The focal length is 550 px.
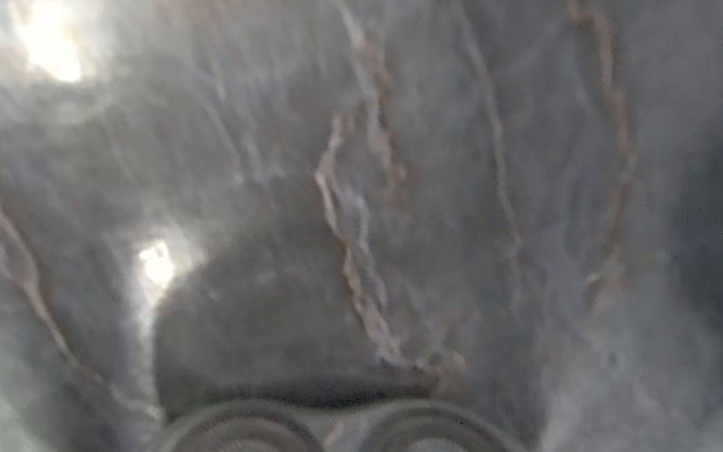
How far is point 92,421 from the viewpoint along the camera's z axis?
7.9 centimetres

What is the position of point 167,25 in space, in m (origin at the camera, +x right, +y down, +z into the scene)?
(-0.019, -0.018, 0.052)

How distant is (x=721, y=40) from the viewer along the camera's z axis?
0.061 meters

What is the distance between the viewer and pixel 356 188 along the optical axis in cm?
6.4

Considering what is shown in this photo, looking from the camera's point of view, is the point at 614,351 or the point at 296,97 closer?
the point at 296,97

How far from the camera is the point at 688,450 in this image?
101 mm

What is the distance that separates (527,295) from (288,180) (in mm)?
36

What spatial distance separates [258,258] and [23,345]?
3.4 cm

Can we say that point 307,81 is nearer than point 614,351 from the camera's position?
Yes

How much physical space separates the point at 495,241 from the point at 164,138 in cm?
4.1

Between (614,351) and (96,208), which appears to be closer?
(96,208)

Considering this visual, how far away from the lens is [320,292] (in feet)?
0.235

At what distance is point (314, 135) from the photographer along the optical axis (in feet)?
0.197

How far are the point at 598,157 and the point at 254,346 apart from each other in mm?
48

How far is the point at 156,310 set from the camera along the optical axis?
0.070 meters

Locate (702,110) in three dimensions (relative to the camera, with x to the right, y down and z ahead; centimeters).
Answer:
(3.7, -1.2, 6.5)

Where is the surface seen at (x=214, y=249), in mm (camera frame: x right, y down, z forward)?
(-18, 3, 66)

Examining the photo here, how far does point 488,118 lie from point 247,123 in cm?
2.6

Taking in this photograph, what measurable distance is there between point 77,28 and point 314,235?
0.033m

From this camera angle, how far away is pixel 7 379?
72mm

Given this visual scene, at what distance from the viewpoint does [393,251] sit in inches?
2.75
